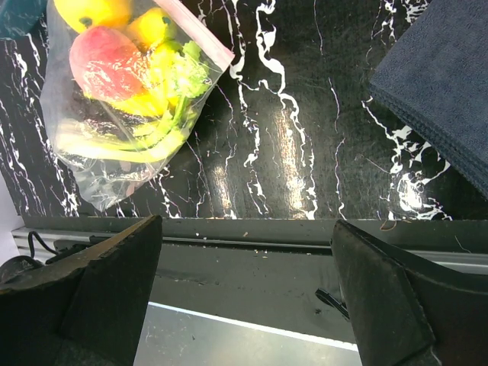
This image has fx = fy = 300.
left or right the peach at (x=105, y=60) - Left.
distance from camera to the peach at (x=105, y=60) - 294 millimeters.
TCP to the matt pink zip strip at (x=219, y=53) along tool axis - 171 millimeters.
L/R of the matt pink zip strip at (x=219, y=53) w.r.t. gripper - Left.
